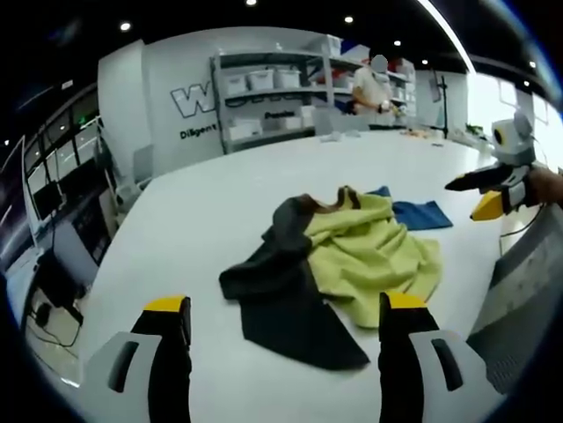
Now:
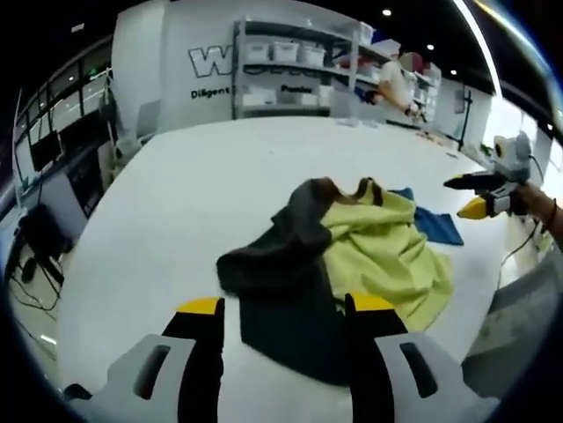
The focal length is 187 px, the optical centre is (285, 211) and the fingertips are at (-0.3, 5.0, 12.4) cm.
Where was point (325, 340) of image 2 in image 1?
[316, 330]
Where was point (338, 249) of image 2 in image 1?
[320, 253]
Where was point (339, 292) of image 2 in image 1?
[323, 288]
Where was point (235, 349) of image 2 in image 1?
[239, 346]
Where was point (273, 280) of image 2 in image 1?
[265, 286]
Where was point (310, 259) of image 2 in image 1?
[294, 264]
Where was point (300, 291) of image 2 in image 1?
[289, 292]
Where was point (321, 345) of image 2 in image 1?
[313, 335]
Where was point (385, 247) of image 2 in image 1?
[364, 243]
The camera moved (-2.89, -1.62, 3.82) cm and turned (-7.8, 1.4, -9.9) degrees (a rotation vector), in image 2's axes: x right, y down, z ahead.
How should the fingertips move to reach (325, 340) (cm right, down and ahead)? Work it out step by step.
Same point in image 1: (316, 330)
Lens distortion: too large to triangulate
Estimated depth ≈ 13.5 cm
Right of the camera ≈ 3.6 cm
Down from the camera ≈ 11.5 cm
From the fingertips = (right, down, depth) − fingertips = (3.6, 11.5, 13.5) − (-0.3, 5.0, 12.4) = (3.9, 6.5, 1.1) cm
If I closed now, would that point be between the fingertips? no
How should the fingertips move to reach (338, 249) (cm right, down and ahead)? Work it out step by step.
Same point in image 1: (320, 253)
Lens distortion: small
Without the rotation = (320, 253) rotated by (7.8, -1.4, 9.9) degrees = (309, 232)
Parallax in x = 309 − 338 = -29 px
Pixels from centre = 309 − 285 = 24 px
Depth = (focal length × move right − pixels from centre × move ahead) / parallax = (187 × (-2.89) − 24 × 3.82) / (-29) = (-540.43 − 91.68) / (-29) = -632.11 / (-29) = 21.8 cm
Right of the camera ≈ 6.4 cm
Down from the camera ≈ 4.7 cm
From the fingertips = (right, down, depth) − fingertips = (6.4, 4.7, 21.8) − (-0.3, 5.0, 12.4) = (6.7, -0.3, 9.4) cm
If I closed now, would that point be between the fingertips? no
